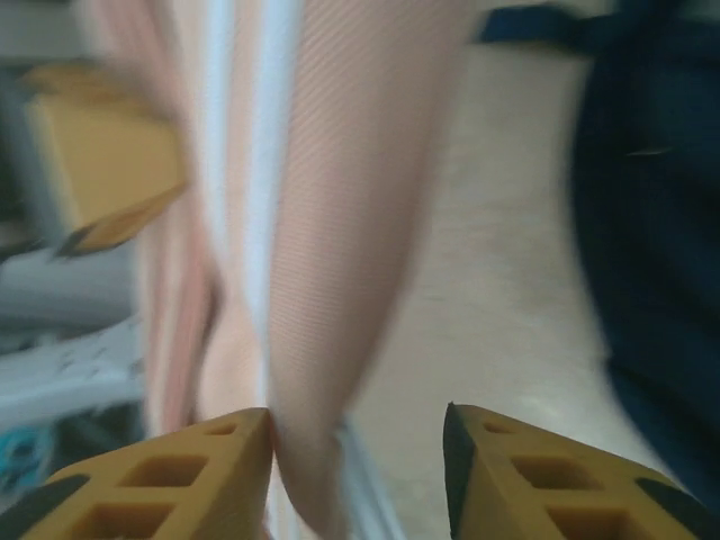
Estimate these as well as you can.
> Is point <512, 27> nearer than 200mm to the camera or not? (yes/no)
No
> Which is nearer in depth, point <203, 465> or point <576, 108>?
point <203, 465>
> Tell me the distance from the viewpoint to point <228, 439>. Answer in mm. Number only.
75
